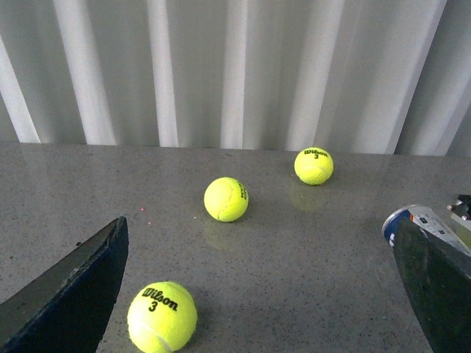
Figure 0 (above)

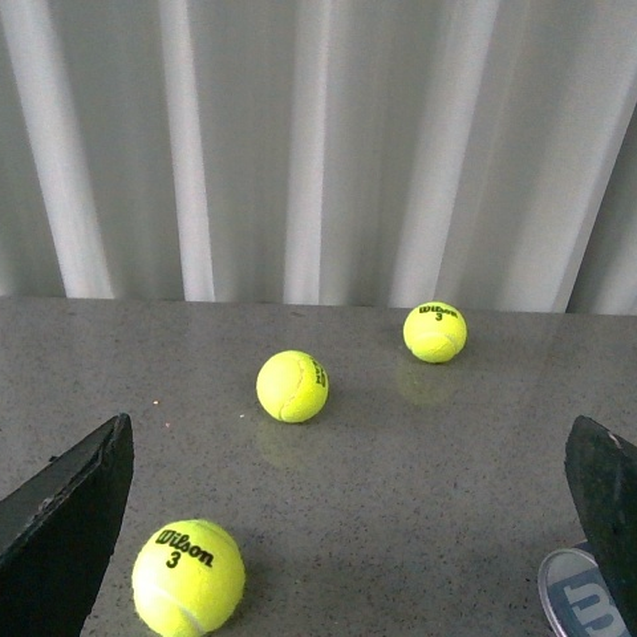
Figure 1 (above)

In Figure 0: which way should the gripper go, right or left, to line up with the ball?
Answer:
left
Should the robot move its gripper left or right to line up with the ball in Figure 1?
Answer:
left
